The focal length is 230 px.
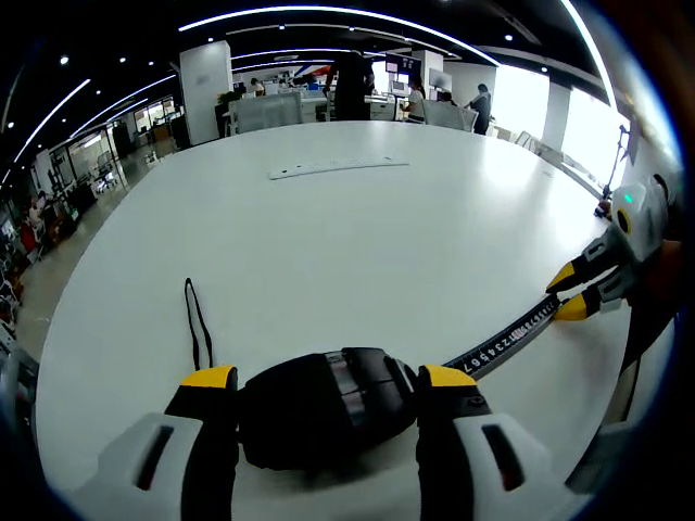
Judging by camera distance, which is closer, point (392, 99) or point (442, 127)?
point (442, 127)

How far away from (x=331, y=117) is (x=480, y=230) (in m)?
3.166

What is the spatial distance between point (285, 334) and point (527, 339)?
0.736 ft

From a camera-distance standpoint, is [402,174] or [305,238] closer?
[305,238]

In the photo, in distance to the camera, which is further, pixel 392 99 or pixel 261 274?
pixel 392 99

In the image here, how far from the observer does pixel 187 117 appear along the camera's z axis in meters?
3.444

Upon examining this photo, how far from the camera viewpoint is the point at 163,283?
20.6cm

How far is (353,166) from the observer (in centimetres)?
43.3

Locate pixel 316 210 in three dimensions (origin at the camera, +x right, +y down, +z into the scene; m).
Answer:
(-0.030, -0.075, 0.306)

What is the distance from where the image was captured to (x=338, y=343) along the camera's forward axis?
169 mm

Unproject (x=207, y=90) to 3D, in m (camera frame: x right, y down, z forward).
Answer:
(-2.880, -3.848, 3.311)

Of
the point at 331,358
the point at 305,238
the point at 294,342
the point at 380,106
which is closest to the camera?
the point at 331,358

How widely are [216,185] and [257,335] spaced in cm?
35.6

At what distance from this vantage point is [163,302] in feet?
0.618

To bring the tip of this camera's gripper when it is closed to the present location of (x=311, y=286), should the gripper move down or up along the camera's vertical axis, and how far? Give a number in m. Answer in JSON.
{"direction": "up", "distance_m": 0.039}

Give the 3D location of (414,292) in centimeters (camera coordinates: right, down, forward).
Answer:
(7.1, 2.6, 20.5)

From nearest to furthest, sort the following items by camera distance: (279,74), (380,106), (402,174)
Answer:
(402,174), (380,106), (279,74)

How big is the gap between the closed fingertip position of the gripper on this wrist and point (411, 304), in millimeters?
103

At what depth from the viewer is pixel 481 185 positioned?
414 mm

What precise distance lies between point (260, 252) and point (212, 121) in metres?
5.522

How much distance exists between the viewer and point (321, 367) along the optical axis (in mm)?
76

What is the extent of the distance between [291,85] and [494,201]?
5.941 meters

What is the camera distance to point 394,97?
9.263ft

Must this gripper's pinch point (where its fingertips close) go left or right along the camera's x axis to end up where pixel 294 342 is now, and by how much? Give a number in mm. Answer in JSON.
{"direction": "left", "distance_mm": 38}

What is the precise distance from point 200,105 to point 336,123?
4931mm

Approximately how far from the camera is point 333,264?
231 millimetres

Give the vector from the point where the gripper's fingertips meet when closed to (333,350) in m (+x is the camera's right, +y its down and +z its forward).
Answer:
(-0.007, 0.006, 0.050)
